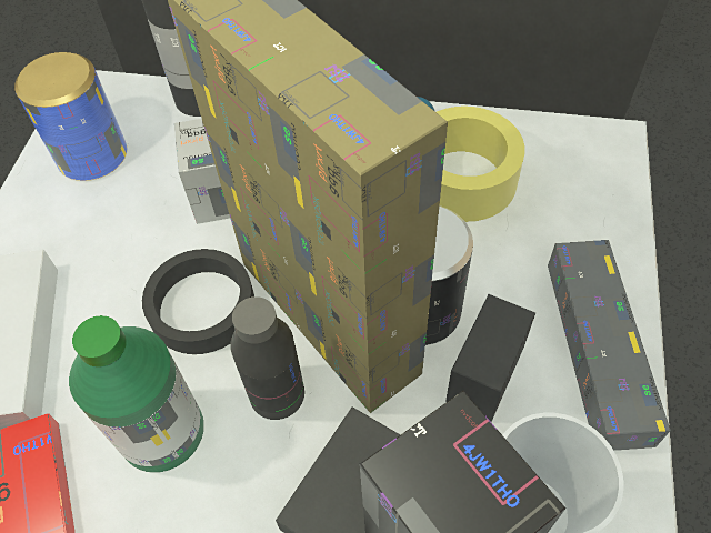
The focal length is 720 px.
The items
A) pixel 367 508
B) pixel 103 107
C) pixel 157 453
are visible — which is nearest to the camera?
pixel 367 508

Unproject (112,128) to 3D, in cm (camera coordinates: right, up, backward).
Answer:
(-24.2, 13.8, -71.6)

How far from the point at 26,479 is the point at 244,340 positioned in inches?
8.33

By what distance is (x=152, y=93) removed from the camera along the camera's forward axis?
2.657 ft

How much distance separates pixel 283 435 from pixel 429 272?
20.0cm

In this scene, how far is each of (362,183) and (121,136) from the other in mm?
471

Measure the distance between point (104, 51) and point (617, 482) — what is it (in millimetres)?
1727

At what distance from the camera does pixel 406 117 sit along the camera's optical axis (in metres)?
0.364

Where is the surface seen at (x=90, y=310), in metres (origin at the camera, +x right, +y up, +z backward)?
(-0.241, -0.040, -0.651)

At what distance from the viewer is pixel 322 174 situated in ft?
1.258

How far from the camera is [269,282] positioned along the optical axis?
62.5 cm

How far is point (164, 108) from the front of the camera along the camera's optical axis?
2.612 feet

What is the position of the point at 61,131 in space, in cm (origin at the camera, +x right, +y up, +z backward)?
(-27.7, 12.7, -67.6)

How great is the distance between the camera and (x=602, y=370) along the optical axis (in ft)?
1.840

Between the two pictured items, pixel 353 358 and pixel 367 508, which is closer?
pixel 367 508

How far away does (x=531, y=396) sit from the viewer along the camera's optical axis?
0.590 metres

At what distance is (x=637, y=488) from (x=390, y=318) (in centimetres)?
24.2

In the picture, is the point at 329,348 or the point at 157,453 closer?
the point at 157,453

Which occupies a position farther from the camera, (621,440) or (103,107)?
(103,107)

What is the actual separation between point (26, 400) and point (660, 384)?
0.514 metres

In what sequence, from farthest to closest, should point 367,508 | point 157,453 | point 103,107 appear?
1. point 103,107
2. point 157,453
3. point 367,508

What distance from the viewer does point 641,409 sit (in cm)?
54.2

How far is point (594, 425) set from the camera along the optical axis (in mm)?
559
